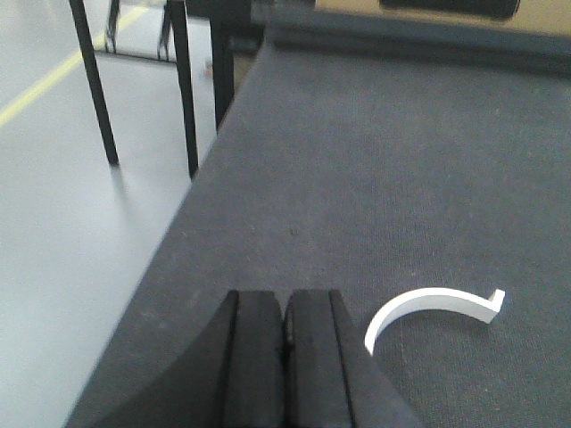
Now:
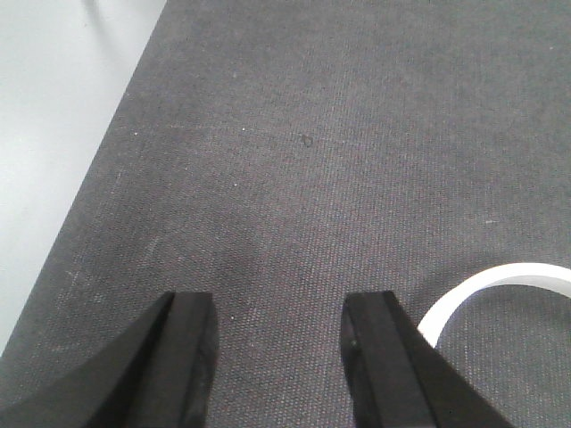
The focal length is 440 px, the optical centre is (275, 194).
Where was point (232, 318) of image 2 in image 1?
hidden
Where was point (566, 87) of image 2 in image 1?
[461, 197]
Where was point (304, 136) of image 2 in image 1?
[292, 231]
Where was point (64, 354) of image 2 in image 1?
[141, 357]
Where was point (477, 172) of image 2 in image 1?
[404, 246]
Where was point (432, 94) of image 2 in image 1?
[372, 205]
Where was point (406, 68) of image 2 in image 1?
[355, 191]
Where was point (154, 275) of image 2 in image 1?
[198, 311]
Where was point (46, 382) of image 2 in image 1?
[130, 374]
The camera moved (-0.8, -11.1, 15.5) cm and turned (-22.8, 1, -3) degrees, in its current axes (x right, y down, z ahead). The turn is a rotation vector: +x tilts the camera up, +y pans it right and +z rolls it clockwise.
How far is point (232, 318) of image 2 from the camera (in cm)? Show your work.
Match in image 1: hidden, so can't triangulate
Depth ≈ 25.5 cm
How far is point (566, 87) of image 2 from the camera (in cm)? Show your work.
Match in image 1: (461, 197)
Lens distortion: small
With the camera's turn undone = (461, 197) rotated by (22.8, -1, 3) degrees = (470, 24)
Shift in x = 470 − 566 = -96 px
Pixels from centre = 470 − 275 = 195 px
Depth = (focal length × move right − pixels from centre × move ahead) / shift = (440 × (-0.8) − 195 × 15.5) / (-96) = (-352 − 3022.5) / (-96) = -3374.5 / (-96) = 35.2 cm
